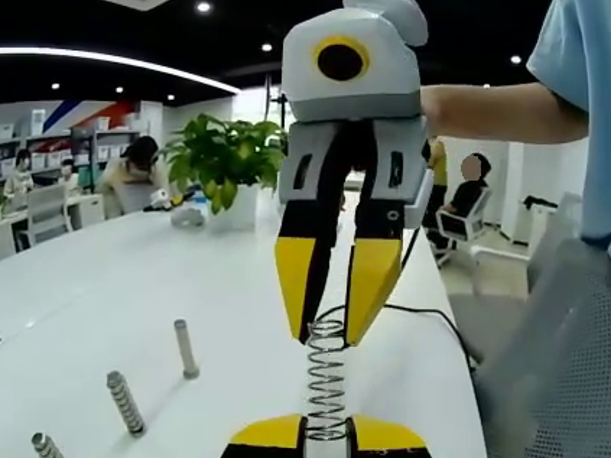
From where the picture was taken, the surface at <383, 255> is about 0.127 m away.
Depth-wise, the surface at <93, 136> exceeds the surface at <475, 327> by 2.579 m.
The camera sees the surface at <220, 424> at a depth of 0.194 m.
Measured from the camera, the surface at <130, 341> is 0.296 m away.
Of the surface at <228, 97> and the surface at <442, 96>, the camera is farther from the surface at <228, 97>.
